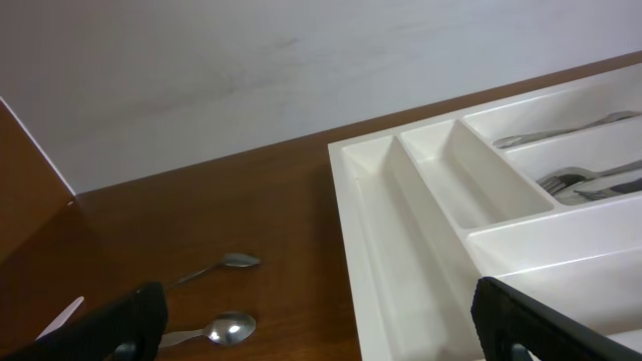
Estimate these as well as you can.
Straight-line range from the fingertips to the metal spoon near <235, 260>: 11.4 in.
